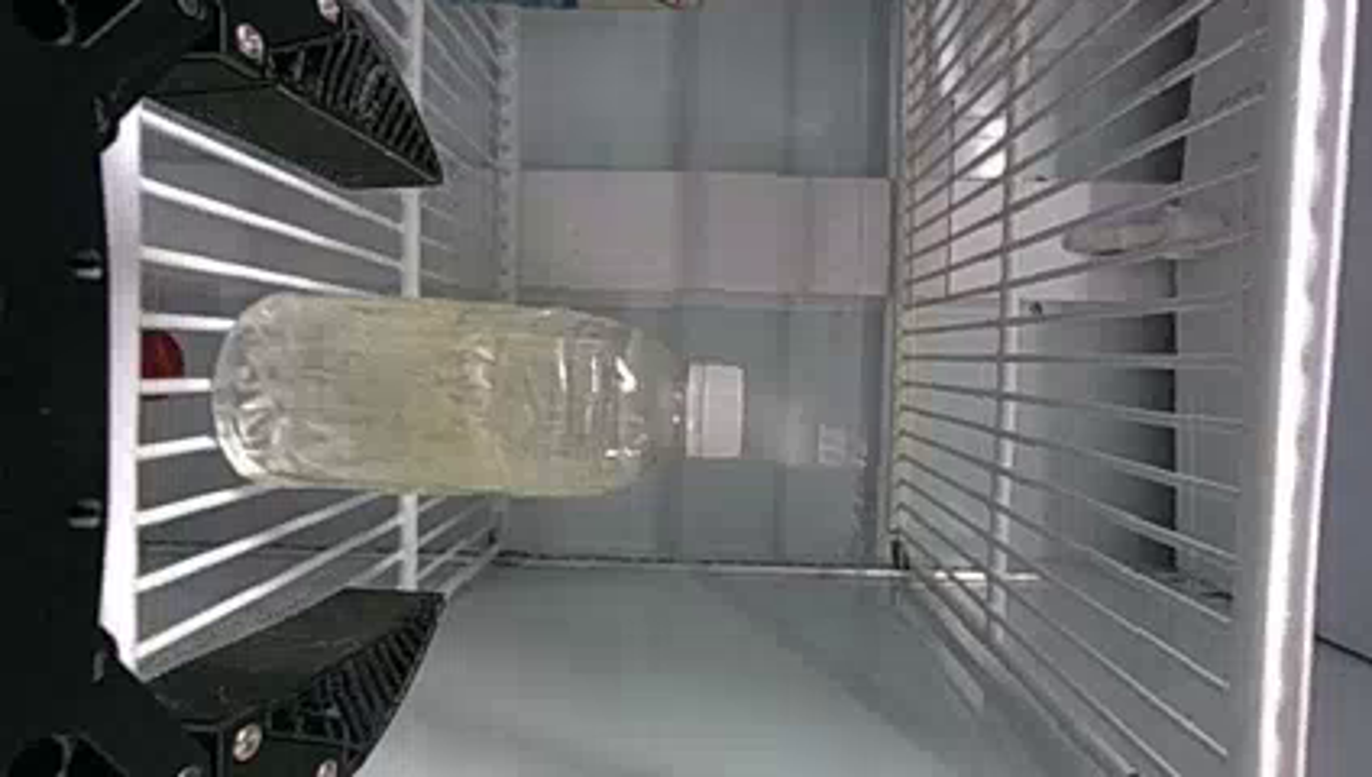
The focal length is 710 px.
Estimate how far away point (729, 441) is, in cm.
22.1
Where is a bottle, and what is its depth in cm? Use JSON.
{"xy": [386, 396], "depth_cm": 20.2}
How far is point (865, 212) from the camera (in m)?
0.49
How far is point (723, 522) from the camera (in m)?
0.53
